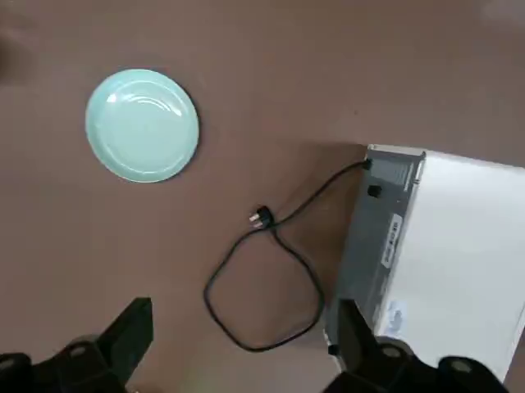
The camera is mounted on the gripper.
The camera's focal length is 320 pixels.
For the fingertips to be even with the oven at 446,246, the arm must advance 23.5 cm.
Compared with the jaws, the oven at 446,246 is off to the right.
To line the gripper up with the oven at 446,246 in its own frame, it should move 22.9 cm right and 3.4 cm down.
